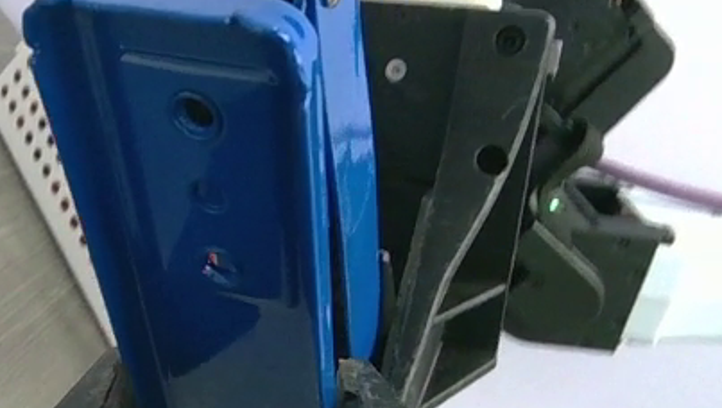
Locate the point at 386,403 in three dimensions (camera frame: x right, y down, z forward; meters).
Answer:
(0.004, 0.029, 0.114)

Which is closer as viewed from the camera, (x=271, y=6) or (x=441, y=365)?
(x=271, y=6)

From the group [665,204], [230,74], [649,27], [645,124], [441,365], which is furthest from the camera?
[645,124]

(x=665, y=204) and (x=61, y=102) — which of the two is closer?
(x=61, y=102)

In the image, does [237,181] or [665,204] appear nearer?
[237,181]

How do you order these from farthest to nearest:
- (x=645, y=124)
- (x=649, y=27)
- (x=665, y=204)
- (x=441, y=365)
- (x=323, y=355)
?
(x=645, y=124)
(x=665, y=204)
(x=649, y=27)
(x=441, y=365)
(x=323, y=355)

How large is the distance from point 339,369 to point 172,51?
64mm

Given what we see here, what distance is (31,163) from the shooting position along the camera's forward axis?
52.2 centimetres

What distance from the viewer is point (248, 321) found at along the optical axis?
107 mm

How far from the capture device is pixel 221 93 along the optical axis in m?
0.087

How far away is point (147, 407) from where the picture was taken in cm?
12.2

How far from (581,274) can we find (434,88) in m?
0.122

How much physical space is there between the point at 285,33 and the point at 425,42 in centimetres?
15.0

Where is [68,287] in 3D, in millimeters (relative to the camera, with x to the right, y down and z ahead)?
(-195, 55, 494)

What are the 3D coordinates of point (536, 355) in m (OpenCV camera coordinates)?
(0.166, 0.147, 0.765)

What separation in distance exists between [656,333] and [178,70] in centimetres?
31.1

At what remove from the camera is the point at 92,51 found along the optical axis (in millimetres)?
86

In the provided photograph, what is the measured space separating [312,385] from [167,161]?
40mm

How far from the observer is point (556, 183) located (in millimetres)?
315

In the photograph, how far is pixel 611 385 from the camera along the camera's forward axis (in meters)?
0.769

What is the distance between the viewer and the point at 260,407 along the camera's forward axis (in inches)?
4.59

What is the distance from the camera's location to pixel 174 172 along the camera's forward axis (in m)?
0.094
